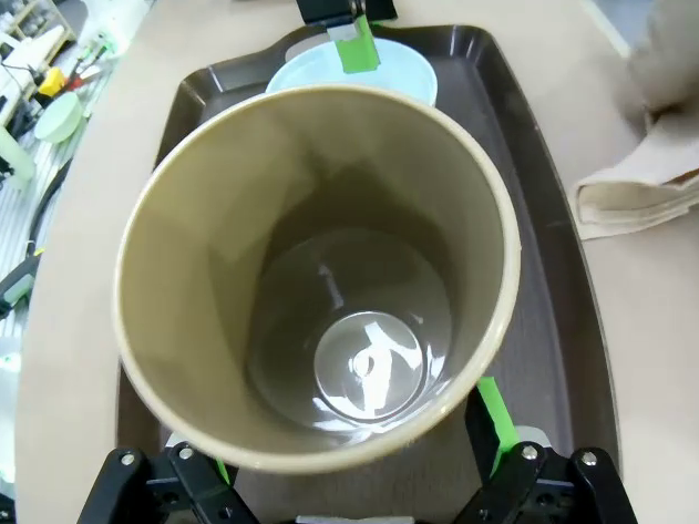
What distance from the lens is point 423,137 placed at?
0.093 metres

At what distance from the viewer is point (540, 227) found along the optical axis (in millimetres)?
233

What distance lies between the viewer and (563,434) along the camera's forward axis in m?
0.188

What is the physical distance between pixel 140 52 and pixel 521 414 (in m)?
0.570

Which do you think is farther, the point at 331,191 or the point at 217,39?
the point at 217,39

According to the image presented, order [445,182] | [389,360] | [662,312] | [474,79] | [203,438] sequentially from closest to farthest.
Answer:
[203,438]
[445,182]
[389,360]
[662,312]
[474,79]

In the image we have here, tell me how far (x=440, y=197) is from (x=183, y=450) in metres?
0.096

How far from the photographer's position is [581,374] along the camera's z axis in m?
0.191

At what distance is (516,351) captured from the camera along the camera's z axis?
211 millimetres

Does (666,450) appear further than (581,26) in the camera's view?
No

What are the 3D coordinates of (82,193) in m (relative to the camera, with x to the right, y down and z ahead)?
(-0.265, -0.069, 0.334)

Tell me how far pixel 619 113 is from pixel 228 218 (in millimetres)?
324

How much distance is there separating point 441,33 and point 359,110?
0.908 feet

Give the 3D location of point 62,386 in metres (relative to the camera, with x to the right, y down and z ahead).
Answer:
(-0.229, 0.097, 0.252)

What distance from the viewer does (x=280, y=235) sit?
140 mm

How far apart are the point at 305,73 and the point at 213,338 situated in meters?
0.208

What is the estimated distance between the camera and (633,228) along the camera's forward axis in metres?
0.228

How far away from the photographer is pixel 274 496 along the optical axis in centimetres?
20.0

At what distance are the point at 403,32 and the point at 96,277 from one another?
13.07 inches

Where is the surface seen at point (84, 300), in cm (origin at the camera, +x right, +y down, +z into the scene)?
(-21.8, 3.1, 28.1)

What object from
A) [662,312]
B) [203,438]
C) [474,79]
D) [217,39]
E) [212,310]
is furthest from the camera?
[217,39]

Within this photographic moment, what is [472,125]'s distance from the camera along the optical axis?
277 mm

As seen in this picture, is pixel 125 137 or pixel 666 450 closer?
pixel 666 450
